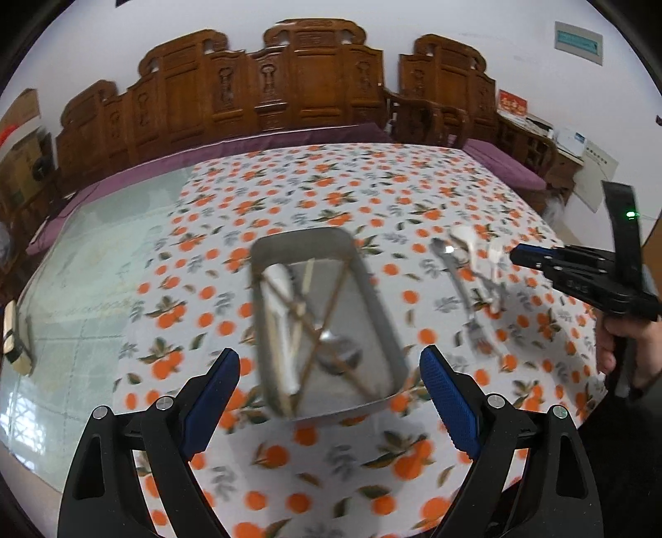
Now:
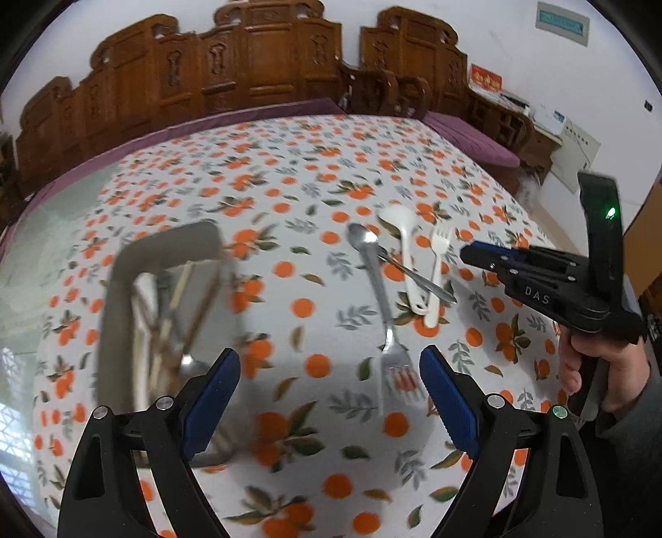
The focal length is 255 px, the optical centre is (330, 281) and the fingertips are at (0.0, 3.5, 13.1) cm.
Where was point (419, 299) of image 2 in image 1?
[485, 293]
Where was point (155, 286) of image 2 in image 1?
[287, 276]
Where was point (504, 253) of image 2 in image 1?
[547, 253]
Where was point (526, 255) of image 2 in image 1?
[563, 254]
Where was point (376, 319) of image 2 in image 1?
[460, 306]
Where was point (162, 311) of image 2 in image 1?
[295, 297]
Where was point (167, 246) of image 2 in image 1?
[296, 244]
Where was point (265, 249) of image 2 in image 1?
[373, 254]
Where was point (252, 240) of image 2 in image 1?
[359, 246]
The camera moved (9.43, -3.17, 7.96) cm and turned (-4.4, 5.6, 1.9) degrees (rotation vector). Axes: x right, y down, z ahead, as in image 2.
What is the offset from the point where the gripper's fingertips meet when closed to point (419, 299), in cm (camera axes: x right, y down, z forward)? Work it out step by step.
Match in image 1: (485, 293)
Lens distortion: too large to triangulate
Depth: about 23.9 cm
Right of the camera: about 8.7 cm
Down from the camera: about 1.7 cm
From the fingertips = (right, down, depth) - fingertips = (8.7, 1.7, 23.9) - (0.0, 3.5, 13.1) = (8.7, -1.8, 10.8) cm
Between the fingers? no
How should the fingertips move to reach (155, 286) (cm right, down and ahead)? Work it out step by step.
Match in image 1: (287, 276)
Lens distortion: too large to triangulate
Depth: about 21.2 cm
Right of the camera: about -17.6 cm
Down from the camera: about 0.5 cm
From the fingertips = (right, down, depth) - fingertips = (-17.6, 0.5, 21.2) - (0.0, 3.5, 13.1) = (-17.6, -3.0, 8.1) cm
Between the fingers? no
